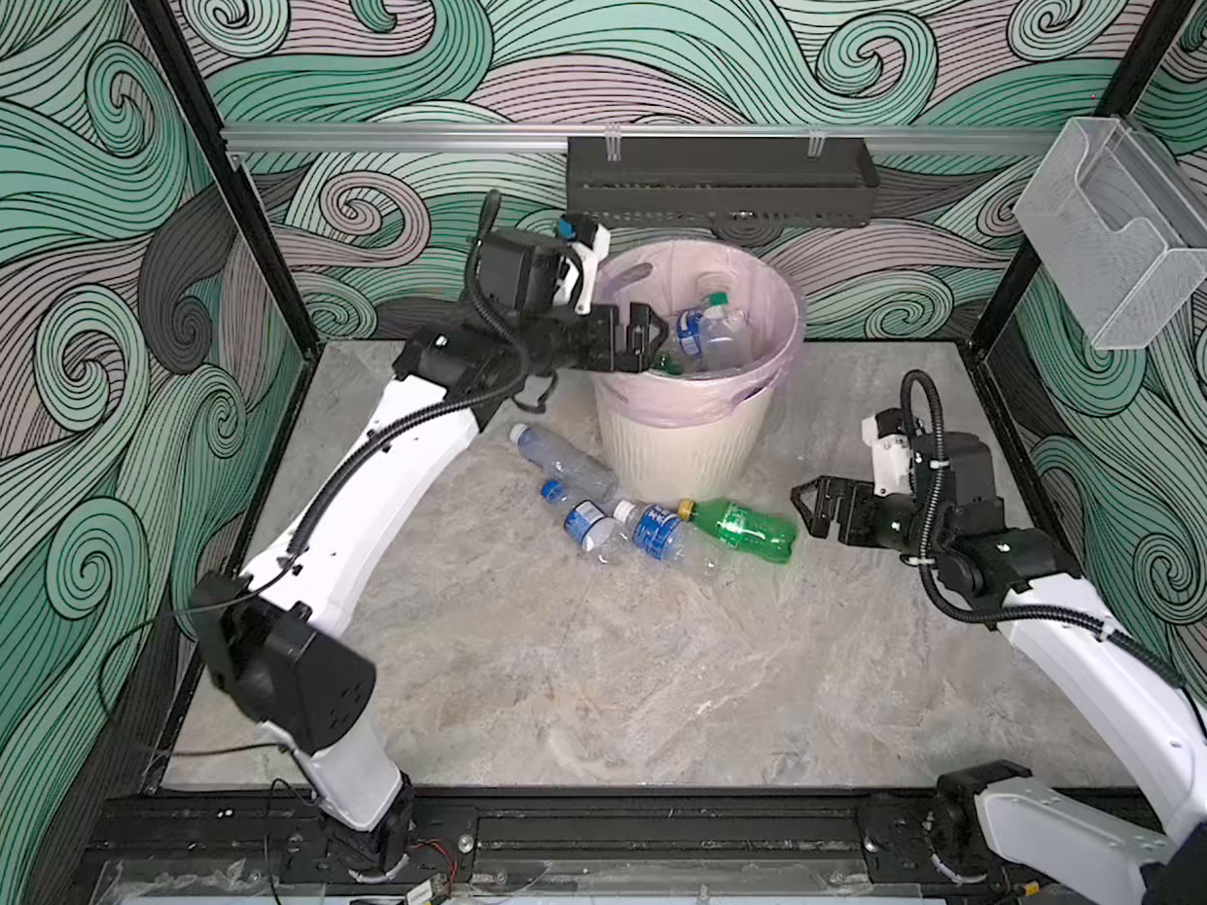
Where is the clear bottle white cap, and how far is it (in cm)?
(558, 459), 102.5 cm
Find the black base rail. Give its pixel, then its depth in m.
(532, 841), 0.761 m
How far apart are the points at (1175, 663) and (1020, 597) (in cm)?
51.4
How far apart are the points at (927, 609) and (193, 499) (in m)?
0.984
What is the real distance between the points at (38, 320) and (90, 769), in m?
0.480
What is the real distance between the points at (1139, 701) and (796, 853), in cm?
43.7
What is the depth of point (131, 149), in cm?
82.7
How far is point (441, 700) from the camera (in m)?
0.851
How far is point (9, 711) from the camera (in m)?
0.661
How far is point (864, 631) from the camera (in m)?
0.906
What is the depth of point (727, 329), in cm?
95.2
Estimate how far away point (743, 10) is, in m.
0.857
